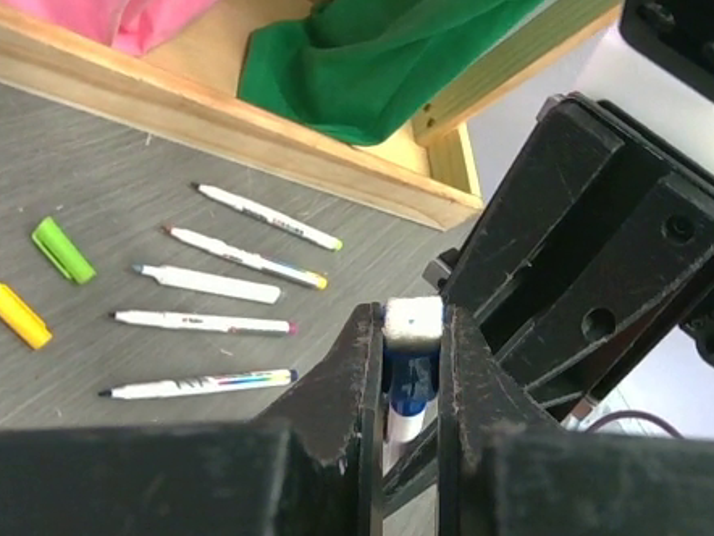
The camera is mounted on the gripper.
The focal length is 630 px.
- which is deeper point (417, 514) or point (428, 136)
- Point (428, 136).
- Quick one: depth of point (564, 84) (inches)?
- Approximately 26.1 in.
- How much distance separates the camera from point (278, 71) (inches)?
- Approximately 21.7 in.
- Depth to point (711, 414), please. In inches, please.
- Approximately 29.5 in.
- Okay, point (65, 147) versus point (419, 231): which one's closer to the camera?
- Point (65, 147).
